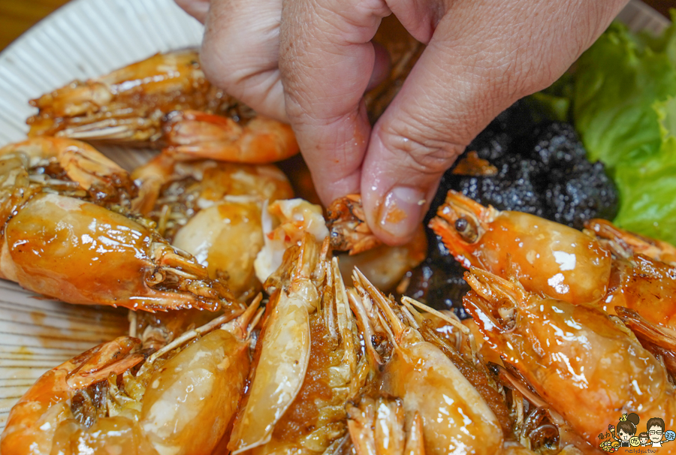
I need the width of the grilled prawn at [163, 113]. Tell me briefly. Edge to edge, the grilled prawn at [163, 113] spans 2.4 cm.
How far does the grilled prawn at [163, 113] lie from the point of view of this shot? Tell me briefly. From the viewpoint of this photo, the grilled prawn at [163, 113] is 15.8 cm away.
